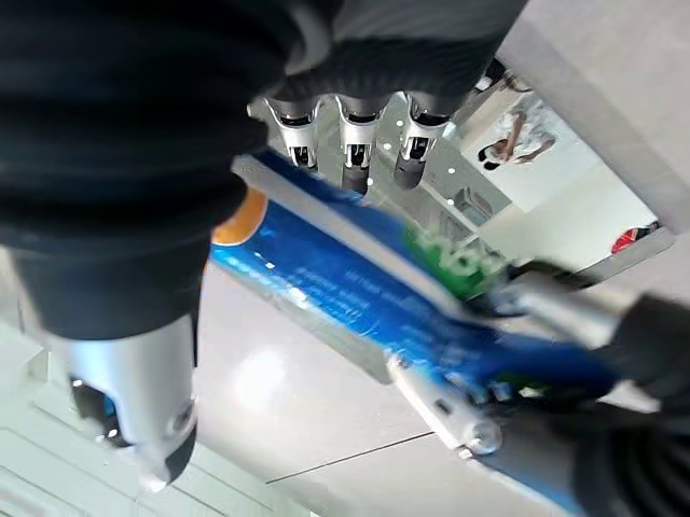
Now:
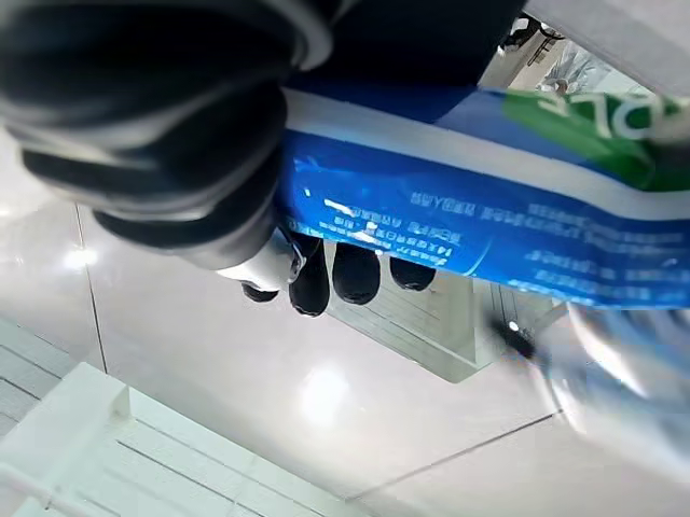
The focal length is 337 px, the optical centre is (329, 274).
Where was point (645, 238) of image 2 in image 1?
moved
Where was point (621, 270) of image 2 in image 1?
moved
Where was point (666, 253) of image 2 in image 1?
moved
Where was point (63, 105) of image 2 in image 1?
on the gripper
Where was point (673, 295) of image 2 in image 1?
moved
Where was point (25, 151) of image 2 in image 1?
on the gripper
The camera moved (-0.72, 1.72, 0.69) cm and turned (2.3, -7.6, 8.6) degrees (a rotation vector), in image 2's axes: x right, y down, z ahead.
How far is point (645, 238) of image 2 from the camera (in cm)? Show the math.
Same point in image 1: it moved, so can't triangulate
Estimated depth ~ 6.9 cm
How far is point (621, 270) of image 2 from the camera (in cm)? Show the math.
Same point in image 1: it moved, so can't triangulate
Estimated depth ~ 8.0 cm
